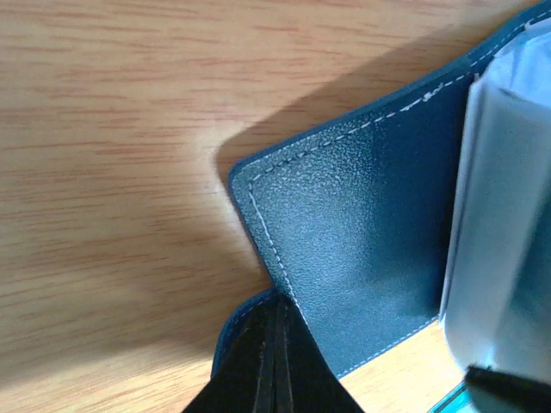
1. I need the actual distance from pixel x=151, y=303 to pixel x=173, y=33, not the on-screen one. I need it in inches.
2.3 inches
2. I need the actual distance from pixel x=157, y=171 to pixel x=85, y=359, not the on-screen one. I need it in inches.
2.0 inches
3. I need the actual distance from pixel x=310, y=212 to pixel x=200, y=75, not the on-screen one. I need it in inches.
1.6 inches
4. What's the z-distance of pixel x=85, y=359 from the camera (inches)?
3.1 inches
